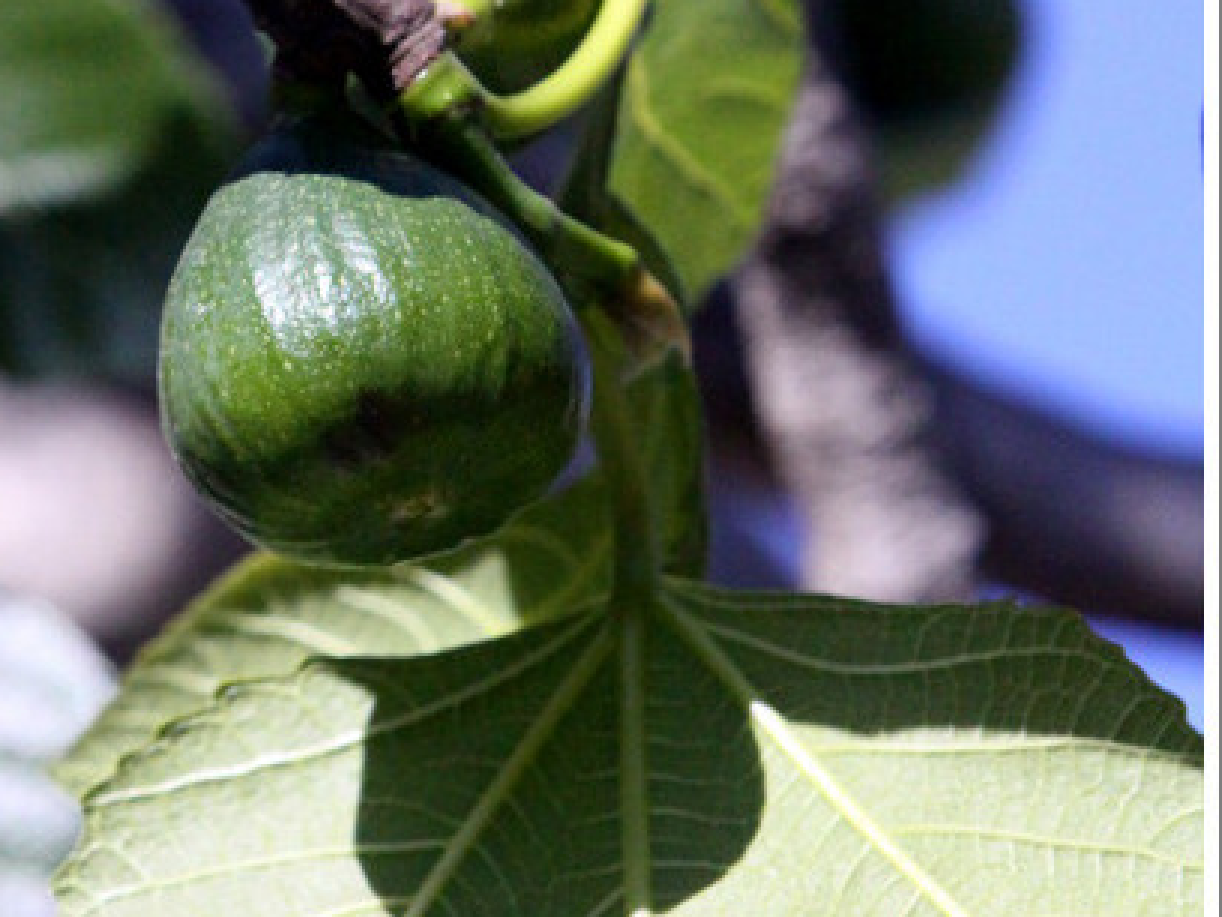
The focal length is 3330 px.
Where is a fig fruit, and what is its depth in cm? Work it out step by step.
Location: (363, 355)
Opposite edges: (232, 181), (495, 528)
Apparent size = √((495 − 232)² + (528 − 181)²) = 435 px
Real size ≈ 4.2 cm
Distance = focal length × real size / apparent size = 3330 × 4.2 / 435 = 32.2 cm
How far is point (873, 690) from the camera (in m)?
0.363
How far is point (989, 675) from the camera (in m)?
0.358
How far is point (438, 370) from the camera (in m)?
0.318
